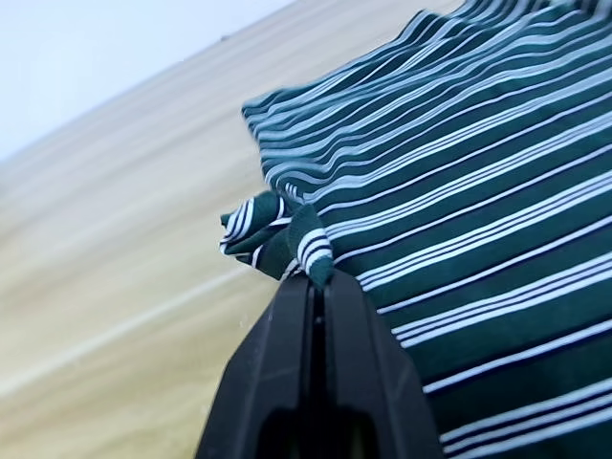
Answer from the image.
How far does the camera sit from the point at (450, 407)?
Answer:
9.5 cm
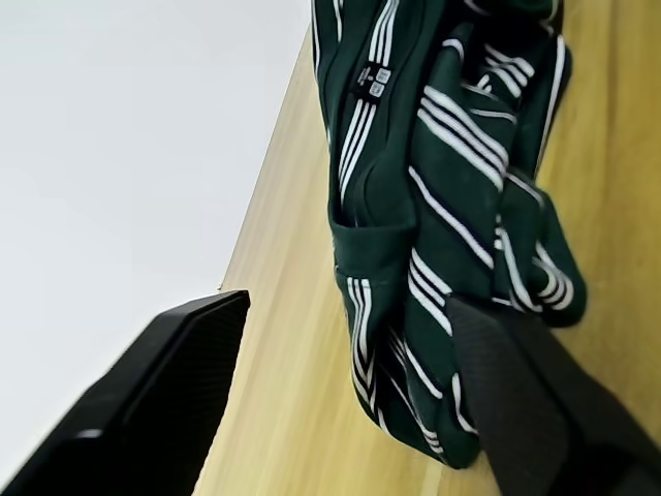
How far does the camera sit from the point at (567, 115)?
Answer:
12.5 cm
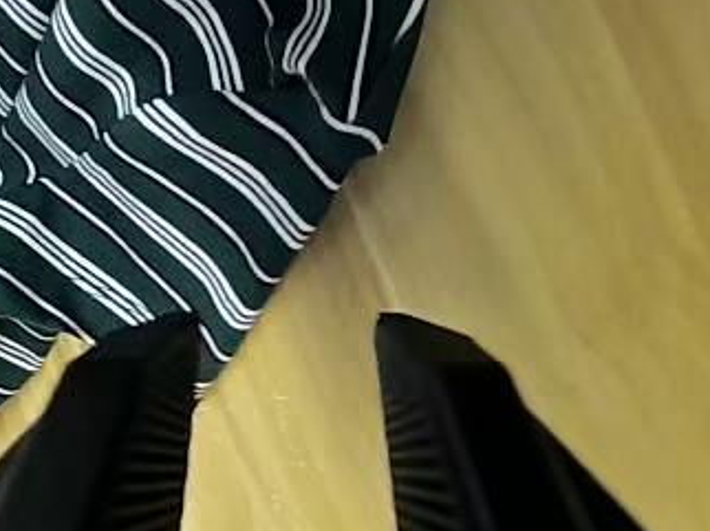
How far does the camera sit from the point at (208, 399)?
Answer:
22.3 cm
